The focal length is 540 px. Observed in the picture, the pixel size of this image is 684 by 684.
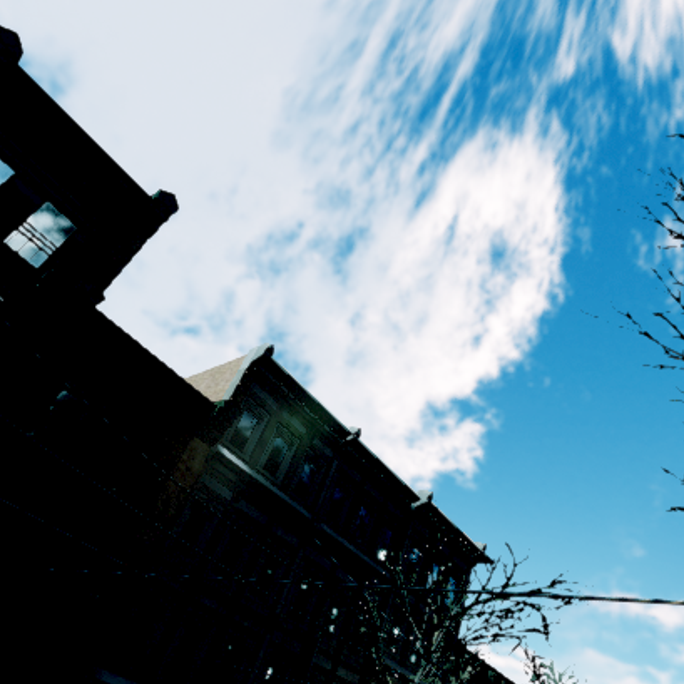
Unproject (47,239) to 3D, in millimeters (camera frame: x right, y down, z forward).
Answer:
(-7697, -2508, 14947)

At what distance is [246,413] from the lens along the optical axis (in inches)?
728

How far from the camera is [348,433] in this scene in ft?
68.3

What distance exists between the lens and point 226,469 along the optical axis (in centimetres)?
1700

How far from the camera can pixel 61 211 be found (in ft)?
50.6

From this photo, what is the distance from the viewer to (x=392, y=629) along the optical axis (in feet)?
66.6

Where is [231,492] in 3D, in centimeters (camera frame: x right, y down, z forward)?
(-354, 501, 1704)

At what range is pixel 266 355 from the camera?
18.8 metres

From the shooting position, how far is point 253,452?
1811cm

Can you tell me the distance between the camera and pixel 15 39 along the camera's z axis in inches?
585

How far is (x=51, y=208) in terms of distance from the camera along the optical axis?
15287mm
